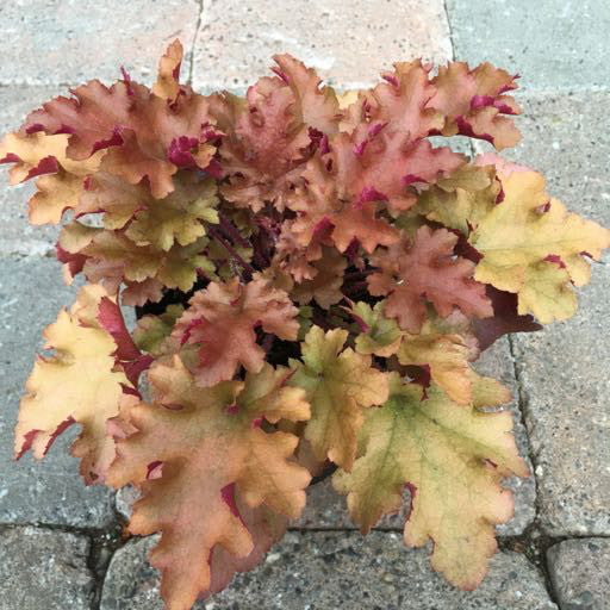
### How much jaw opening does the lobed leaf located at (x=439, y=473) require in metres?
0.092 m

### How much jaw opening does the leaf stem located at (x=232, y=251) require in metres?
0.003 m

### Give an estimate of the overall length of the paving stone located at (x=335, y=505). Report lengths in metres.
0.203 m

